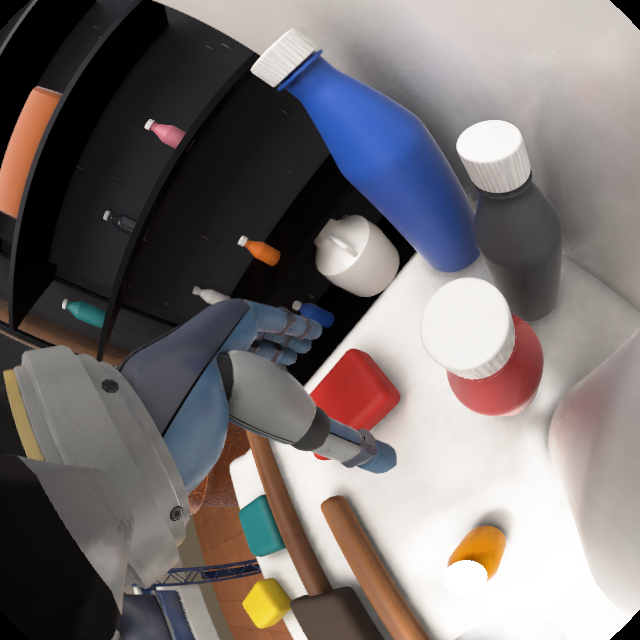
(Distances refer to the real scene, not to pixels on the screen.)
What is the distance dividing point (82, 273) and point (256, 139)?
0.836 metres

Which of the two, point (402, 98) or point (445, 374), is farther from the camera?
point (445, 374)

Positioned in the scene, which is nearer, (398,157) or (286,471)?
(398,157)

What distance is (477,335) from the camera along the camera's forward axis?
0.169 ft

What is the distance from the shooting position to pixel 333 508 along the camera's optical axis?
0.572 feet

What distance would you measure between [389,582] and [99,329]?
1.425 m

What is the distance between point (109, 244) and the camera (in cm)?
71.0

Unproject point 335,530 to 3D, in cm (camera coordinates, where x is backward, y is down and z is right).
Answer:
(-16.3, 17.1, 1.3)

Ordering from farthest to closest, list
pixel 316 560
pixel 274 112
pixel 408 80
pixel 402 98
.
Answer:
pixel 274 112, pixel 316 560, pixel 402 98, pixel 408 80

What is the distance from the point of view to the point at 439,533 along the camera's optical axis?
12.7 cm

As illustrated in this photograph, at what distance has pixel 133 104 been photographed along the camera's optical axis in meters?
0.475

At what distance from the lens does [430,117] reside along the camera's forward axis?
0.385 ft

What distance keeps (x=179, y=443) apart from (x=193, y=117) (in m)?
0.966

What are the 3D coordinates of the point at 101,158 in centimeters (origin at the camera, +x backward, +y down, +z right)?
(-52.9, -54.1, -73.1)

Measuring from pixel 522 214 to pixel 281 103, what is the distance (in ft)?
3.165

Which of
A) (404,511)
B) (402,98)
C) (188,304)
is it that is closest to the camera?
(402,98)

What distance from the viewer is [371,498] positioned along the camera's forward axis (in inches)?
6.95

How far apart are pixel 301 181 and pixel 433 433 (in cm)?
96.6

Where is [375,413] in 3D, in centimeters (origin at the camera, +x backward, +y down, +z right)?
(-18.1, 6.9, 4.1)

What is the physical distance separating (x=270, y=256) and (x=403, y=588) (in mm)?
842

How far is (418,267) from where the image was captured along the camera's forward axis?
0.730ft

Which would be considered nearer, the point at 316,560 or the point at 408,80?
the point at 408,80

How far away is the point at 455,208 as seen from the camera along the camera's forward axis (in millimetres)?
139
